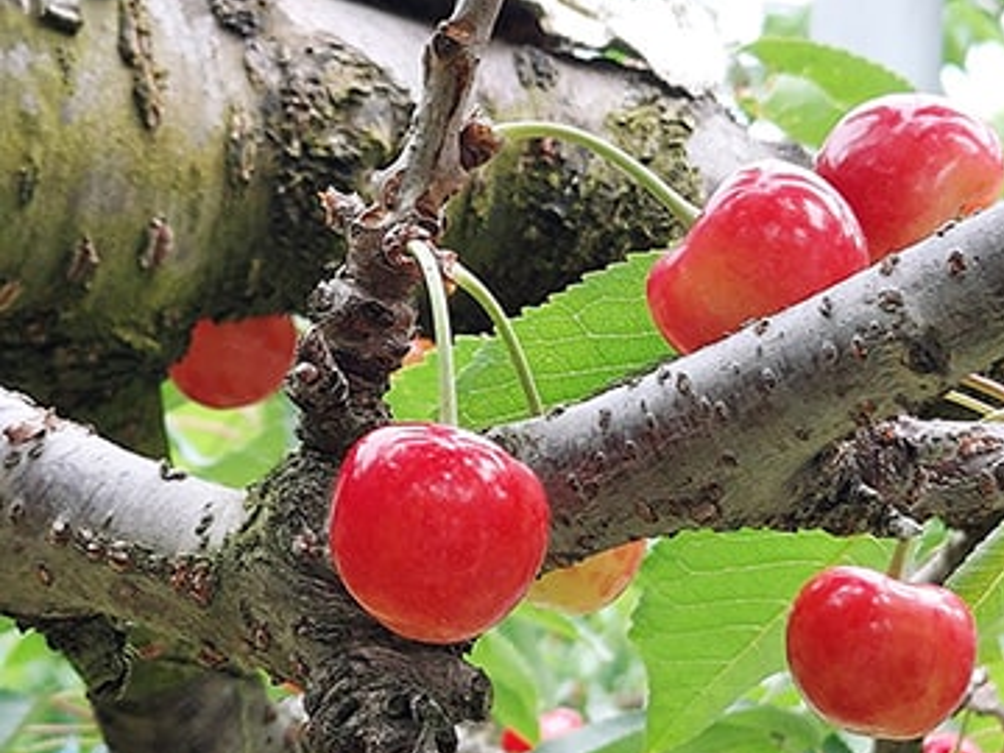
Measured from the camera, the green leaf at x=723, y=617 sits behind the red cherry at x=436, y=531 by twelve centimetres.
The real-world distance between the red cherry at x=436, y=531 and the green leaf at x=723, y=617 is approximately thirteen centimetres.
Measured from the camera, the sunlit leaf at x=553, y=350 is thirty-four centimetres away.
